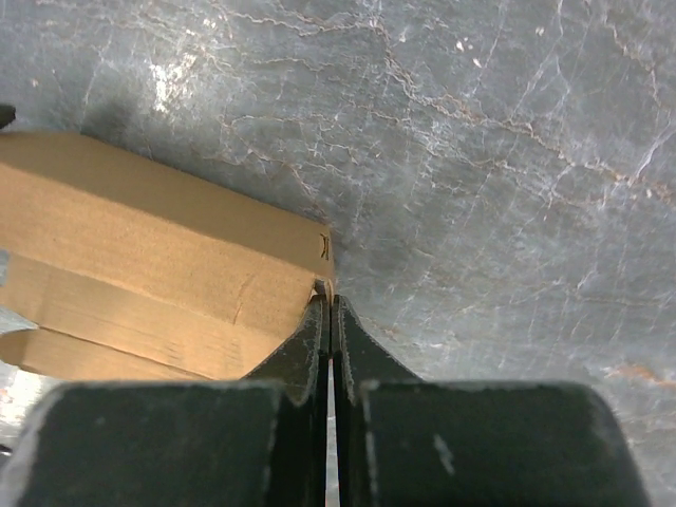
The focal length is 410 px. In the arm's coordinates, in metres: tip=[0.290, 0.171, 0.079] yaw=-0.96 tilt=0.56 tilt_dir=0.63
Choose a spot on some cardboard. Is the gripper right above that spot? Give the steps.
Cardboard: pixel (149, 271)
Spot straight below the gripper: (331, 247)
Gap right in the image ≈ -0.055 m
Gap up in the image ≈ 0.019 m (as if seen from straight overhead; perspective puts the point's pixel below the landing spot)
Image right, in the arm's axes = (cos(yaw), sin(yaw)) = (cos(-0.96), sin(-0.96)) = (0.574, -0.819)
Image up, in the arm's axes = (-sin(yaw), cos(yaw)) = (0.819, 0.574)
Move = gap right × image right + gap up × image up = -0.055 × (0.574, -0.819) + 0.019 × (0.819, 0.574) = (-0.016, 0.056) m
New position = tip + move = (0.290, 0.171) + (-0.016, 0.056) = (0.274, 0.227) m
Distance to move = √((-0.016)² + 0.056²) = 0.058 m
Lined up (within 0.02 m)? 0.058 ≥ 0.02, so no
